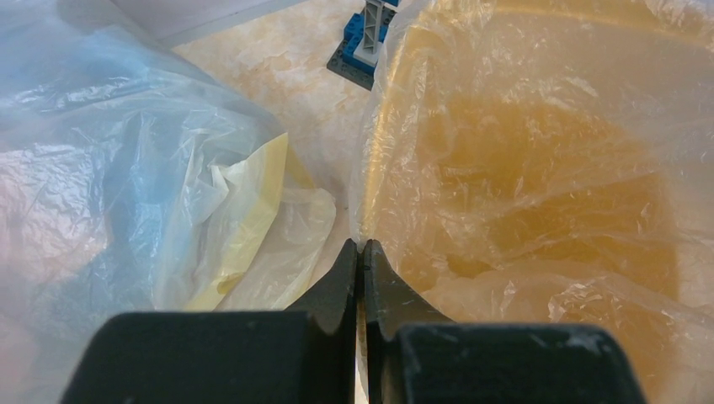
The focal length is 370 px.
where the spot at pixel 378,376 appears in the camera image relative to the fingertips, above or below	below
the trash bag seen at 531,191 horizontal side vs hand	right
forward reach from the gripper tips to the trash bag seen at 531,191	8.2 cm
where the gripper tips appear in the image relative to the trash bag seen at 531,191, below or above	below
